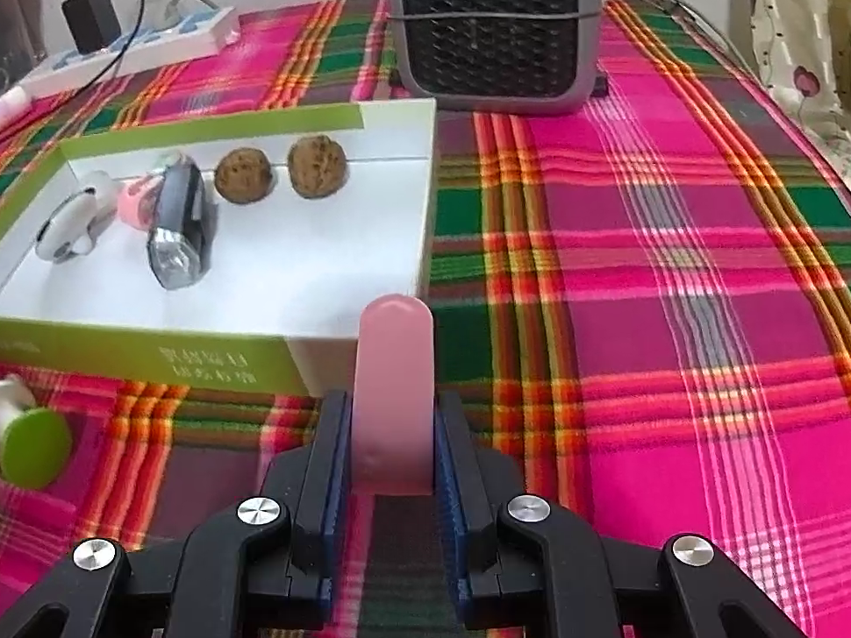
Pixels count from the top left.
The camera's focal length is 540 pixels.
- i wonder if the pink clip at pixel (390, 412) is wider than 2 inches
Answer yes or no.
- No
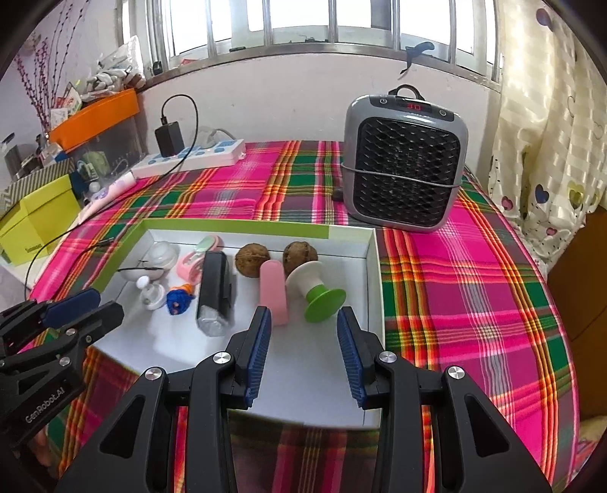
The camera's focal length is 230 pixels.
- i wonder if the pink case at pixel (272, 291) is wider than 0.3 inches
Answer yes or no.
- Yes
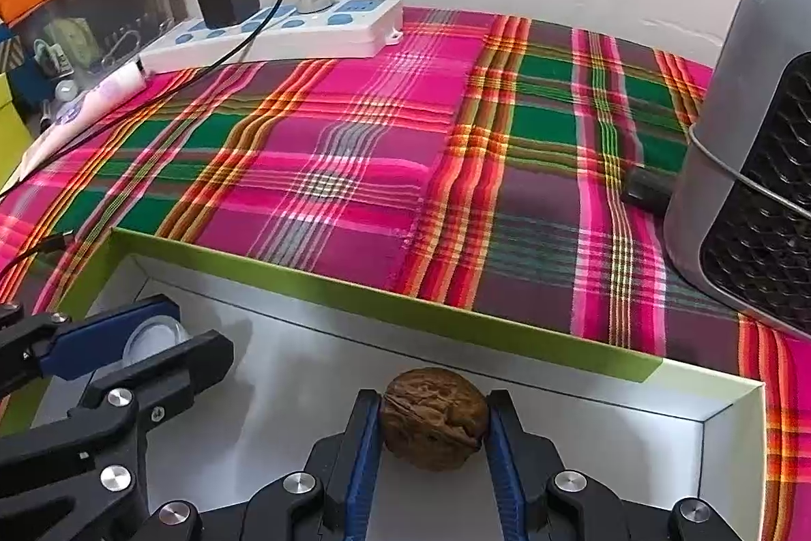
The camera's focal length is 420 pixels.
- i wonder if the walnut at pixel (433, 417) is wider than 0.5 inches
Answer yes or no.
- Yes
